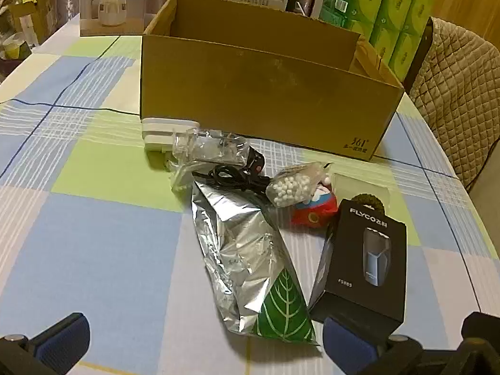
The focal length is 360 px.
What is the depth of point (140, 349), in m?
0.266
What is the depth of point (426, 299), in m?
0.333
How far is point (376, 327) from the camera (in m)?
0.271
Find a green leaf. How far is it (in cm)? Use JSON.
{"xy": [283, 317], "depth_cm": 26.7}
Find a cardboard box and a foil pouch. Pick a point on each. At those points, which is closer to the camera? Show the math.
Cardboard box: pixel (260, 72), depth ~ 38.6 cm
Foil pouch: pixel (254, 282), depth ~ 27.3 cm
Depths: 27.3 < 38.6
Closer: foil pouch
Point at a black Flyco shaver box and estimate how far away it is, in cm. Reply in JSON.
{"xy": [358, 289], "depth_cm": 27.6}
